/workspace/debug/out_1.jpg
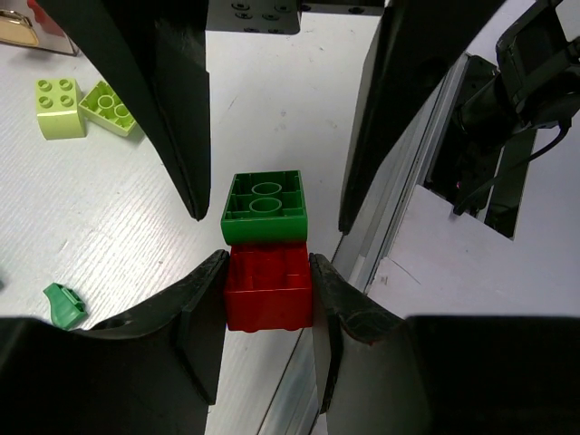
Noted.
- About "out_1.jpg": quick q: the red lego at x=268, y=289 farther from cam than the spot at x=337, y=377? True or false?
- true
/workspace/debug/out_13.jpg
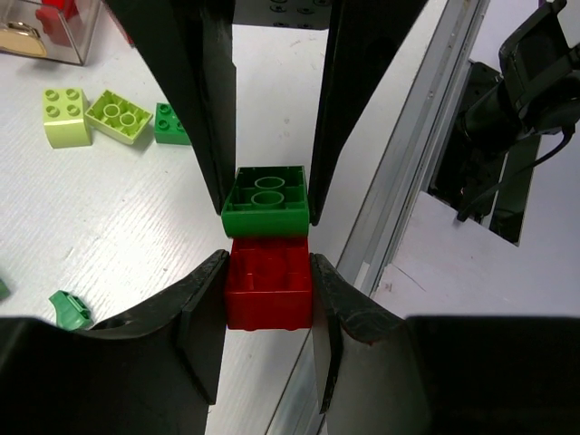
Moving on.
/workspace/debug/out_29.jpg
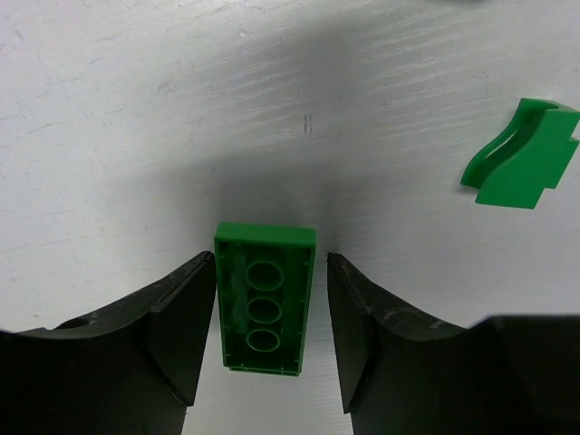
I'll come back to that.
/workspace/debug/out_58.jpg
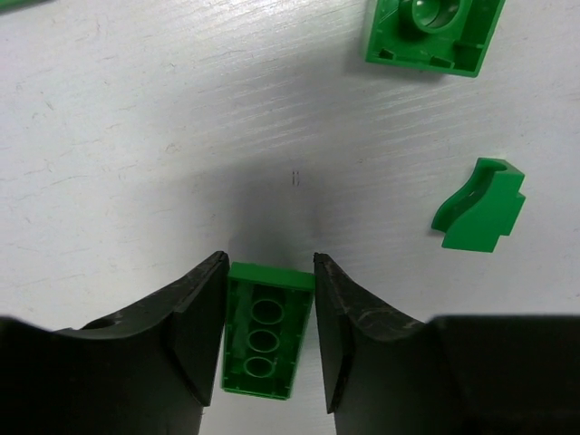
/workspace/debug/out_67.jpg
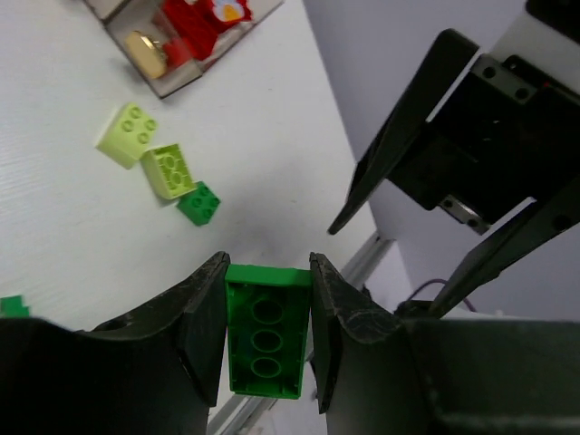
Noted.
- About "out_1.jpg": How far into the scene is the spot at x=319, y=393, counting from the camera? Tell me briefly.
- Approximately 11.2 cm.
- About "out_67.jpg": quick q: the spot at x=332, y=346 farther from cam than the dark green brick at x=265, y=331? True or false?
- false
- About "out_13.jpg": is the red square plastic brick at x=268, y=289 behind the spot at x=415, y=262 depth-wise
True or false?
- false
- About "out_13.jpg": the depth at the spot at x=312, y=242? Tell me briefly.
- 33.8 cm from the camera.
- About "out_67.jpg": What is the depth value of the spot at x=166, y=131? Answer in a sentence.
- It's 35.4 cm away.
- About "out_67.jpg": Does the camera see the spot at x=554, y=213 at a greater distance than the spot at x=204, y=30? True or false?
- false
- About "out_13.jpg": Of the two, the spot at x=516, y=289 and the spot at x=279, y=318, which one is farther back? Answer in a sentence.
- The spot at x=516, y=289 lies farther out.
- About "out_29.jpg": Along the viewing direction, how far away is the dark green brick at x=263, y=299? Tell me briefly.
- 12.6 cm, roughly.
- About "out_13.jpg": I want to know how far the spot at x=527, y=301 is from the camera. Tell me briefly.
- Around 36.6 cm.
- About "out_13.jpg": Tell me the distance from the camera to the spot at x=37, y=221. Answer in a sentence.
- Its depth is about 29.3 cm.
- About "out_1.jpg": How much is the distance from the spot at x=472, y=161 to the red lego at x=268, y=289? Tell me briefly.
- Approximately 35.8 cm.
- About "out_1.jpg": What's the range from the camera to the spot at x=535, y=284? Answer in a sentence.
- It's about 37.7 cm away.
